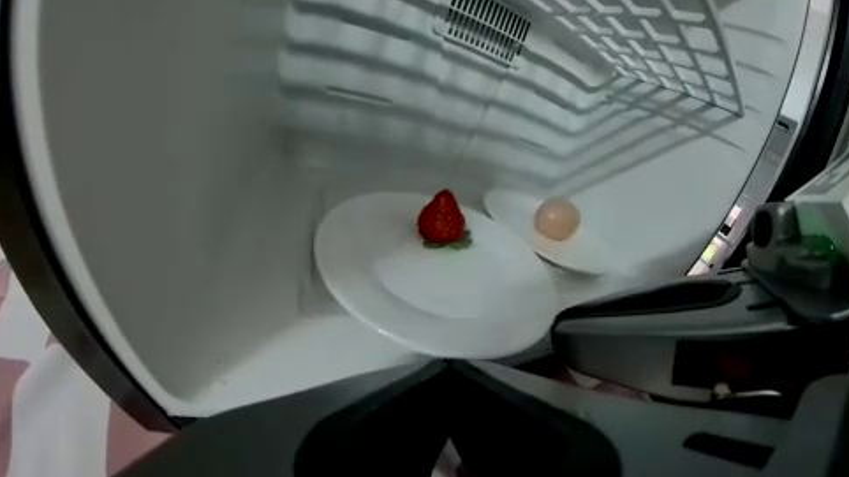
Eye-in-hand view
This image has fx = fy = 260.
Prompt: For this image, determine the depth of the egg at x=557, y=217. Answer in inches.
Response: 9.8 in

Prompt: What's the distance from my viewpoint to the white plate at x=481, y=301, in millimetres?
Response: 148 mm

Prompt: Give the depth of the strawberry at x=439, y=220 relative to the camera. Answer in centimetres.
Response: 15.9 cm

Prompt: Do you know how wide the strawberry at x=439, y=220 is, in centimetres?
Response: 2.8 cm

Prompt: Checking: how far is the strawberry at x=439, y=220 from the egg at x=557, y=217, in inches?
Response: 5.7 in

